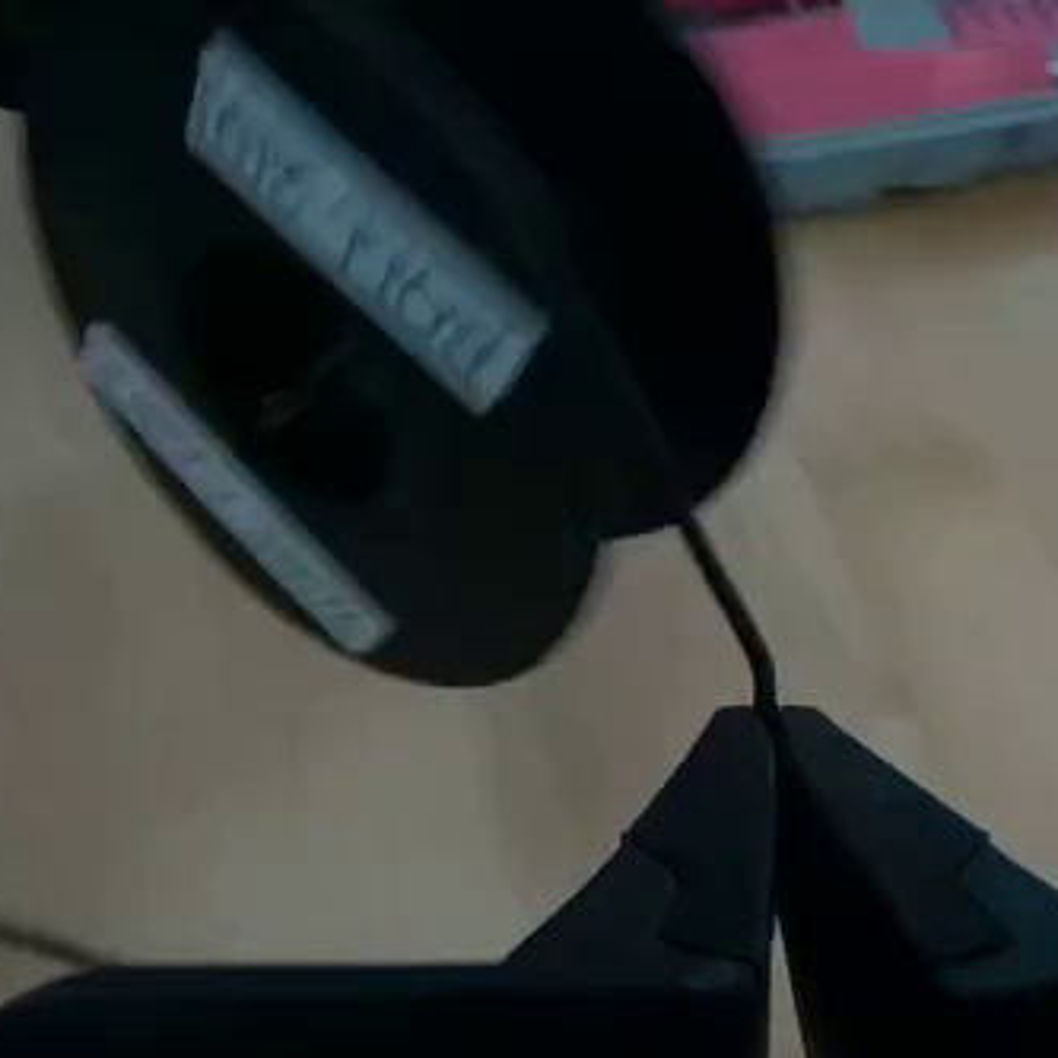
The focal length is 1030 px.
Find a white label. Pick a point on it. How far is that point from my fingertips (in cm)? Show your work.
Where the fingertips would meet: pixel (773, 750), depth ≈ 10.9 cm
White label: pixel (125, 379), depth ≈ 10.1 cm
Forward = object depth − fingertip depth = 10.1 − 10.9 = -0.8 cm
Right of the fingertips ≈ -6.5 cm
Down from the fingertips ≈ -3.8 cm
Total distance = √(forward² + right² + down²) = √((-0.8)² + (-6.5)² + (-3.8)²) = 7.6 cm
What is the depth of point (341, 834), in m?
0.20
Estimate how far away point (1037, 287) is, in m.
0.26
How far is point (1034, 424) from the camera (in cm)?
24.1
